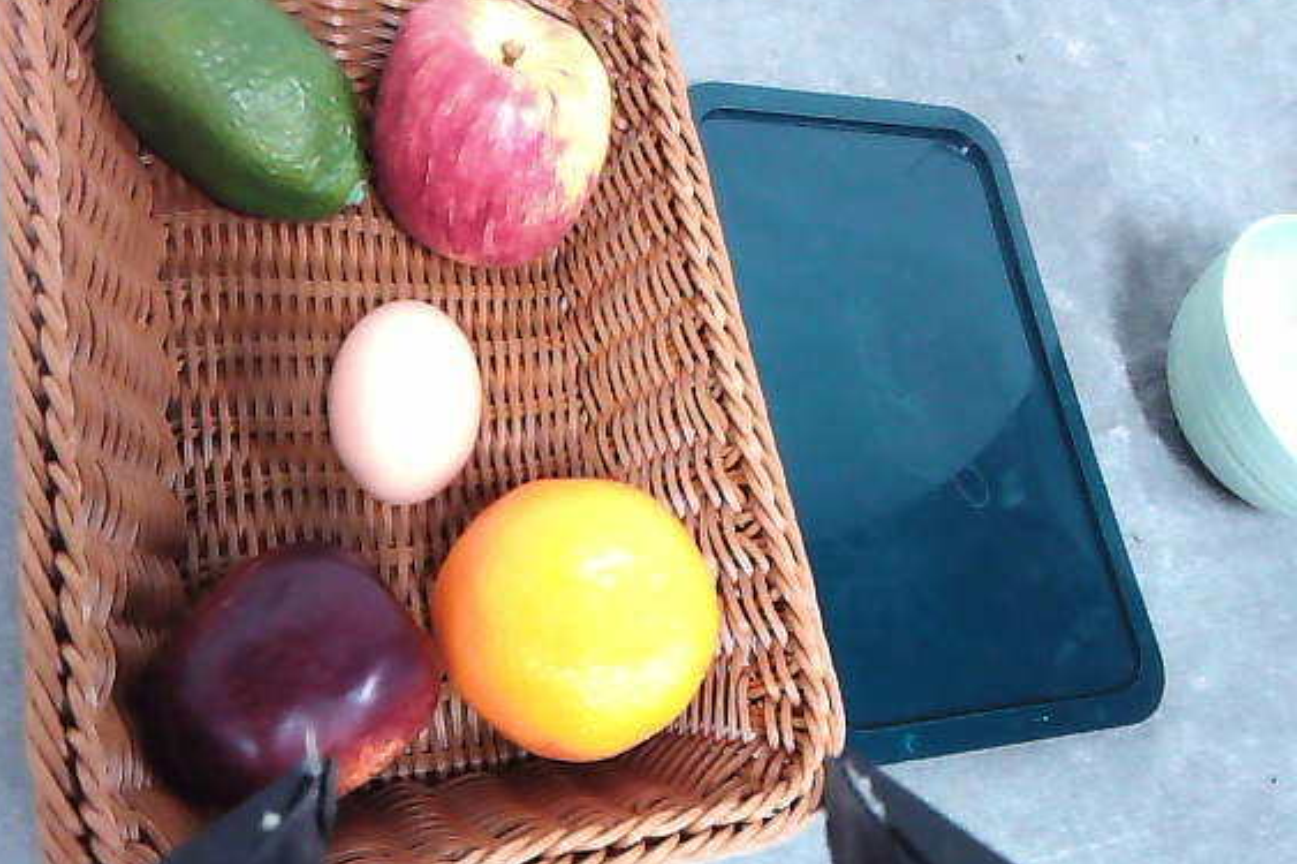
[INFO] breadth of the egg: 4 centimeters
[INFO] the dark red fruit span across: 7 centimeters
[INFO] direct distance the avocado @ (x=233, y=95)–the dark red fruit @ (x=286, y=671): 16 centimeters
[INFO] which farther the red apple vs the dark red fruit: the red apple
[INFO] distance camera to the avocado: 29 centimeters
